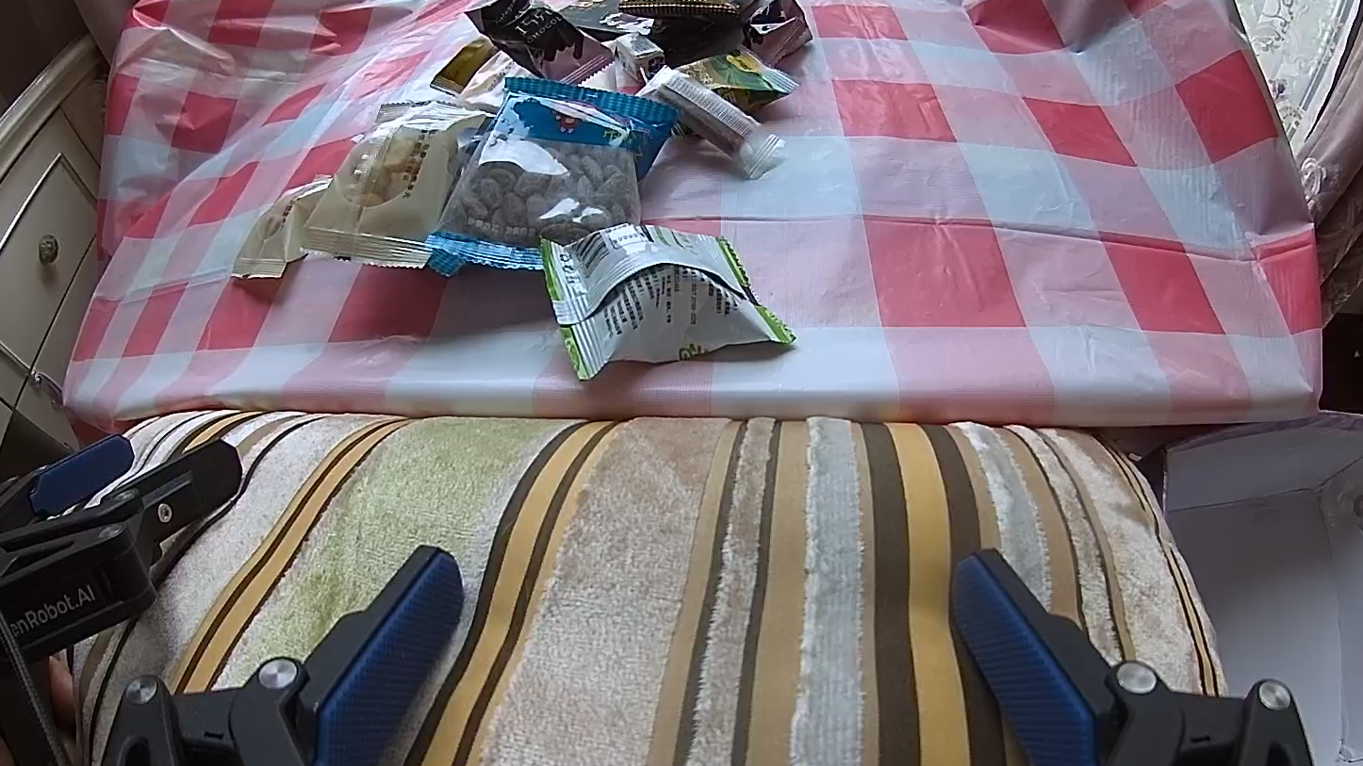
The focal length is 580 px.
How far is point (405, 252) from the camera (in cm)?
19.2
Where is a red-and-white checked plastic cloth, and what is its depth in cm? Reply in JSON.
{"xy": [1035, 202], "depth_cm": 22.1}
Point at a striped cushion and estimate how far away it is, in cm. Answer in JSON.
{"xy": [705, 755], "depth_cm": 7.9}
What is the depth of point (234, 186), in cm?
30.3
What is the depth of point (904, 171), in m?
0.233
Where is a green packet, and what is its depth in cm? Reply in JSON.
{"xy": [632, 291], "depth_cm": 17.0}
